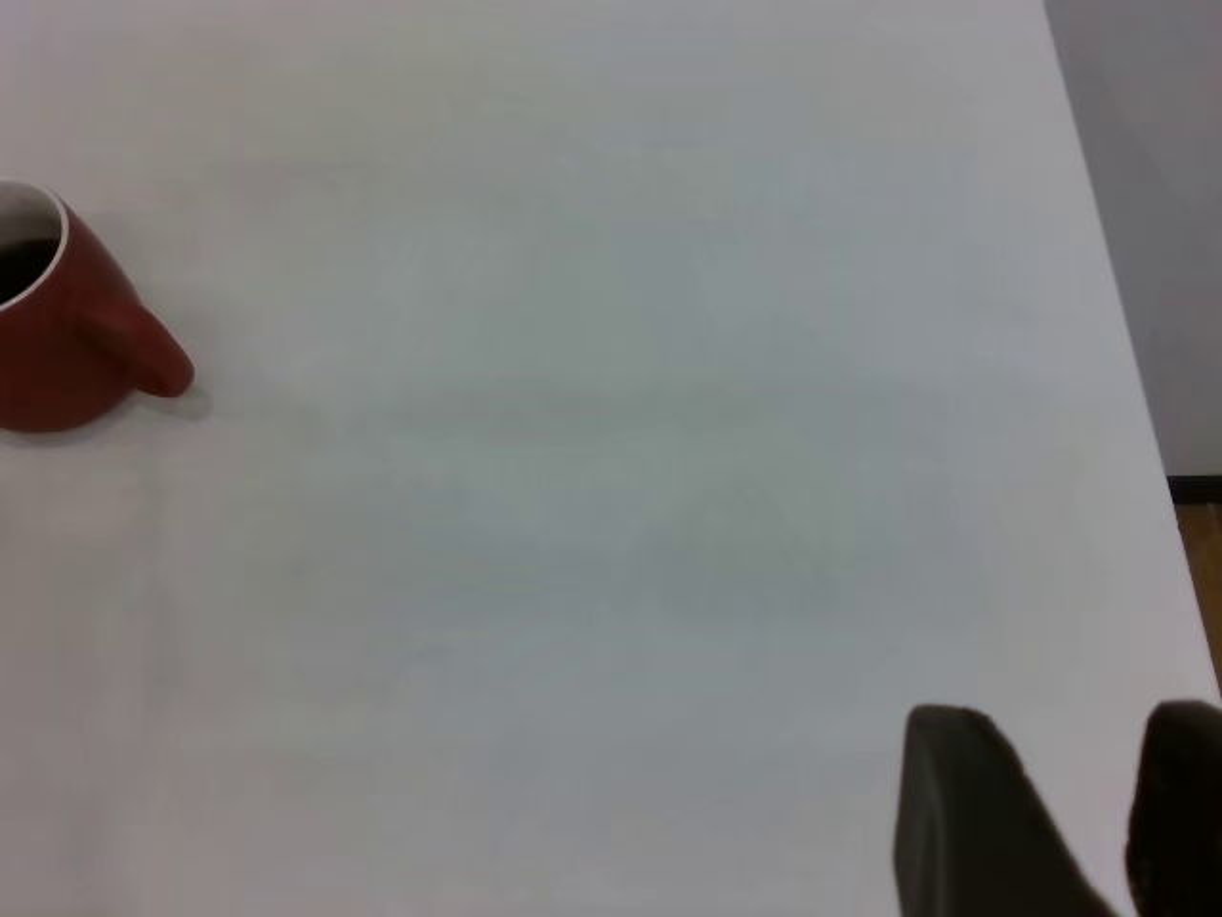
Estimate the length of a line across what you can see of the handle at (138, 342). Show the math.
True span ≈ 2.3 cm
Edges: (122, 360), (159, 321)
Apparent span = sqrt((159 - 122)^2 + (360 - 321)^2) = 54 px
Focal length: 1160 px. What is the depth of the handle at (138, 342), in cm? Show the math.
Depth = focal length * true span / apparent span = 1160 * 2.3 / 54 = 49.4 cm
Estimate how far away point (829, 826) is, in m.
0.461
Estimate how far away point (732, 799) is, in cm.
46.6
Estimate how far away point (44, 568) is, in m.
0.518
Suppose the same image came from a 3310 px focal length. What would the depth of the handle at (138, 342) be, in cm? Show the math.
Depth = focal length * true span / apparent span = 3310 * 2.3 / 54 = 141.0 cm
